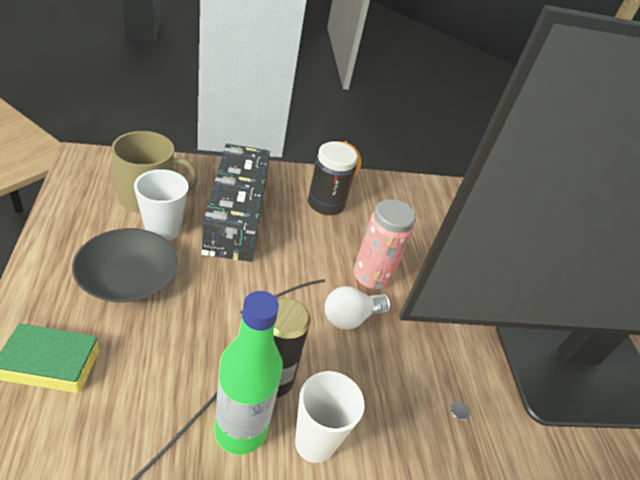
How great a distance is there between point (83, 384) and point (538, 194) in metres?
0.533

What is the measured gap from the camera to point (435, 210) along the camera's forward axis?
0.948 metres

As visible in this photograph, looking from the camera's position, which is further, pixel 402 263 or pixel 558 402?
pixel 402 263

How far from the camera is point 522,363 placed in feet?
2.363

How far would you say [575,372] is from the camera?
2.381 feet

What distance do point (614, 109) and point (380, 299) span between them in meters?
0.382

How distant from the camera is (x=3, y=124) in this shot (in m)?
1.456

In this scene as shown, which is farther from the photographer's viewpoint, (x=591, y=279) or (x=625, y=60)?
(x=591, y=279)

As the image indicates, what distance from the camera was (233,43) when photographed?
196.6 cm

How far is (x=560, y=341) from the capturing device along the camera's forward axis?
2.500 feet

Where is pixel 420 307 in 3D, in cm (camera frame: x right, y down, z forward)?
(11.7, 7.9, 60.3)

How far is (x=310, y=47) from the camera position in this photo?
324.9 cm

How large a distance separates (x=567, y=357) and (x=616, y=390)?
3.04 inches

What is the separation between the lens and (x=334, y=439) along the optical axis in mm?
523

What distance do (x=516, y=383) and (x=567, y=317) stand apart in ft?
0.409

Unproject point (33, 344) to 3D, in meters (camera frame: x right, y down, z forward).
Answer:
(-0.326, 0.119, 0.588)

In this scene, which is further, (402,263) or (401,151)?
(401,151)
